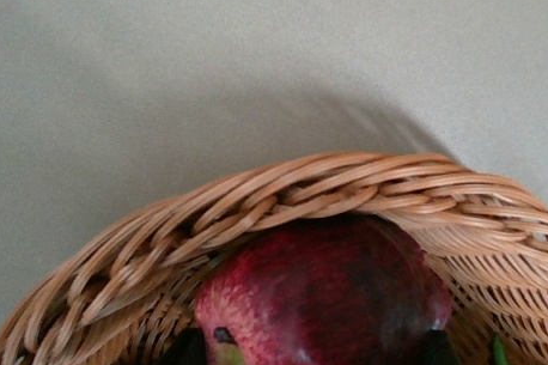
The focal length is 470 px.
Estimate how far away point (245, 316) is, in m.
0.12
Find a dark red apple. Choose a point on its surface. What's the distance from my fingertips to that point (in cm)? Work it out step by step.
Where the fingertips would meet: pixel (314, 364), depth ≈ 16.4 cm
Dark red apple: pixel (316, 352), depth ≈ 12.0 cm
Forward = object depth - fingertip depth = 12.0 - 16.4 = -4.4 cm
Right of the fingertips ≈ 0.3 cm
Down from the fingertips ≈ -2.0 cm
Distance = √(forward² + right² + down²) = √((-4.4)² + 0.3² + (-2.0)²) = 4.8 cm
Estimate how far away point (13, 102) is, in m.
0.16
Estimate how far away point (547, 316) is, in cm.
18.6
